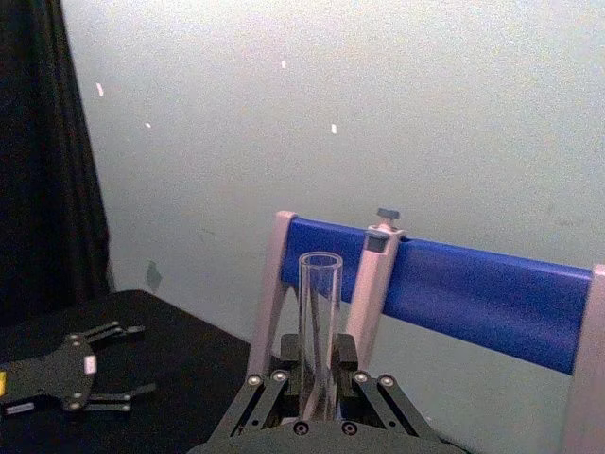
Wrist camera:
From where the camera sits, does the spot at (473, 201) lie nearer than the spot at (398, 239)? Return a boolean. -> False
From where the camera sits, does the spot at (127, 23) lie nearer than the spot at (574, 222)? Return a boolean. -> False
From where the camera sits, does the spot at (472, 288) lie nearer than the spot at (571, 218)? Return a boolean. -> True
